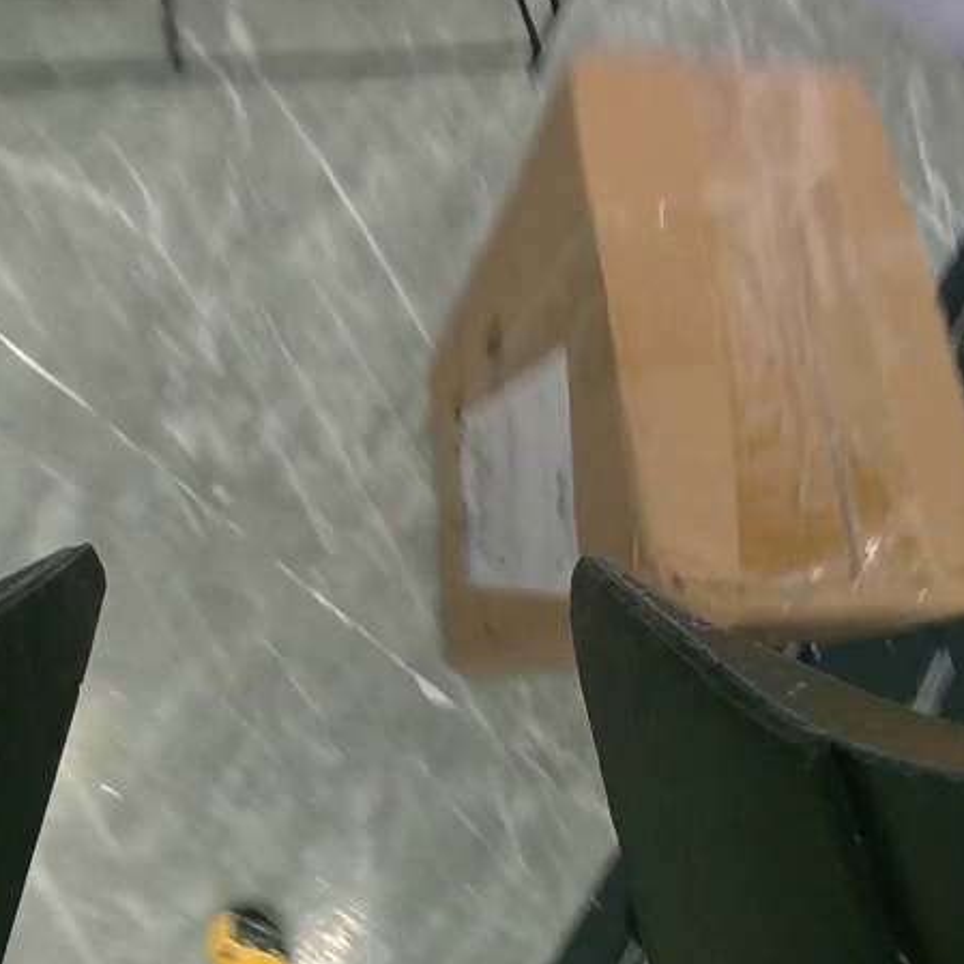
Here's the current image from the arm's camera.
1. How far forward along the tool axis does the box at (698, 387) sit relative to the gripper's fingertips?
[A] 8 centimetres [B] 2 centimetres [C] 3 centimetres [D] 1 centimetre
[A] 8 centimetres
2. Distance the end effector must still advance to draw even with the white label at (518, 430)?
[A] 12 centimetres [B] 6 centimetres [C] 24 centimetres
[A] 12 centimetres
3. What is the separation between the fingertips and the yellow utility knife?
[A] 16 centimetres [B] 27 centimetres
[B] 27 centimetres
4. Should the hand be moved left or right to match up with the box?
[A] right [B] left
[A] right
5. In this wrist-cam shot, is the white label at (518, 430) on the left or the right side of the fingers?
[A] left [B] right
[B] right
